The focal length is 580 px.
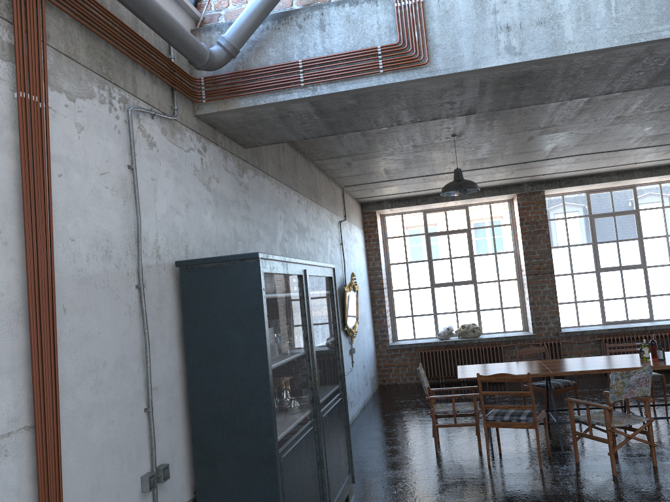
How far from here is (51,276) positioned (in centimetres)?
258

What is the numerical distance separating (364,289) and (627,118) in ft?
19.2

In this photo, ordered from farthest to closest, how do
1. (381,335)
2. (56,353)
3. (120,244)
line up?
(381,335), (120,244), (56,353)

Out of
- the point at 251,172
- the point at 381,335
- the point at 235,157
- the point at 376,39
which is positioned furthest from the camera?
the point at 381,335

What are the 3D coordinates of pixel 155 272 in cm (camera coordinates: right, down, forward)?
(-110, 13, 355)

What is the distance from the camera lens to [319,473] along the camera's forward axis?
15.0ft

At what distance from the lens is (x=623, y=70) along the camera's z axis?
426cm

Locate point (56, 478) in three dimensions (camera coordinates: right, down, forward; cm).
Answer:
(-118, 97, 247)

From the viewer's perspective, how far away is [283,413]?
3897 mm

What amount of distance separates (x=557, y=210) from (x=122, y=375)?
11215 millimetres

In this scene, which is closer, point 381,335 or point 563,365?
point 563,365

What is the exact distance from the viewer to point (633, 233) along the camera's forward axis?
12.2 meters

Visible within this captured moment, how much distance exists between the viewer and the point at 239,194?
516cm

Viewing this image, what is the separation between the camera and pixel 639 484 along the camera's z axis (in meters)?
5.30

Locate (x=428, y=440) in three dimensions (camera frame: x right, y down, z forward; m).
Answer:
(1.21, 2.46, 7.53)

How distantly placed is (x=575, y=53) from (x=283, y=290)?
256 centimetres

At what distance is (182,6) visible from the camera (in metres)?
4.28

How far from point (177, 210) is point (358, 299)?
23.6 ft

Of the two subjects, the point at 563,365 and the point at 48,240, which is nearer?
the point at 48,240

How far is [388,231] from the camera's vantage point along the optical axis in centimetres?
1320

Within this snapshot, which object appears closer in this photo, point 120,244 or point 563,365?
point 120,244

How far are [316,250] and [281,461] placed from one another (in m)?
4.38

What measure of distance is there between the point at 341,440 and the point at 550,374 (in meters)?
2.59
